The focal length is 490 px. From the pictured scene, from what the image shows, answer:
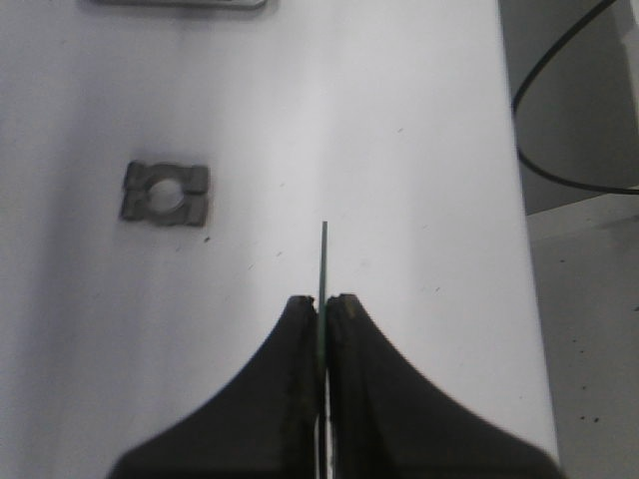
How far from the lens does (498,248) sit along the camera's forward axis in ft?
1.066

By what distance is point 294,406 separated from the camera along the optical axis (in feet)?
0.229

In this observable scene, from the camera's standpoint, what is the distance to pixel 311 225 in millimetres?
327

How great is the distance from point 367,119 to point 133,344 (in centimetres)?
21.7

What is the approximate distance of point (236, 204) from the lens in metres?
0.330

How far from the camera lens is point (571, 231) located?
72.6 cm

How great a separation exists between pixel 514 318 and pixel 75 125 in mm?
322

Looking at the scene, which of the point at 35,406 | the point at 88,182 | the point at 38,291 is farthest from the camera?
the point at 88,182

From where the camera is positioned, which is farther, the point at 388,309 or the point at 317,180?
the point at 317,180

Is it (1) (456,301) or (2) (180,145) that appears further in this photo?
(2) (180,145)

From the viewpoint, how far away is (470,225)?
33.0cm

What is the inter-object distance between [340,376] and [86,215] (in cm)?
28.3

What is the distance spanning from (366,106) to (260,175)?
95 millimetres

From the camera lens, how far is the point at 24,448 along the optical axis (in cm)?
27.7

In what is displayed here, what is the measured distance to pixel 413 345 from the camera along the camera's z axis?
30.2cm

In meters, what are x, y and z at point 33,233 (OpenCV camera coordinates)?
(-0.185, 0.010, 0.318)

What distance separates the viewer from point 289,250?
0.321 metres

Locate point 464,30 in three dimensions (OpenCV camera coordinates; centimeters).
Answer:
(11.3, -14.6, 38.4)

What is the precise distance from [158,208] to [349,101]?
0.156 meters

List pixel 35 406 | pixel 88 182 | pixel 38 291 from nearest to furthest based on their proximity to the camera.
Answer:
pixel 35 406
pixel 38 291
pixel 88 182

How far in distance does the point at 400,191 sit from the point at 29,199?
9.76 inches

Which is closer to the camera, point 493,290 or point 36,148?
point 493,290

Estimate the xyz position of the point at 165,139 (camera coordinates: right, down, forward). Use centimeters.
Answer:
(-10.9, -5.5, 34.5)
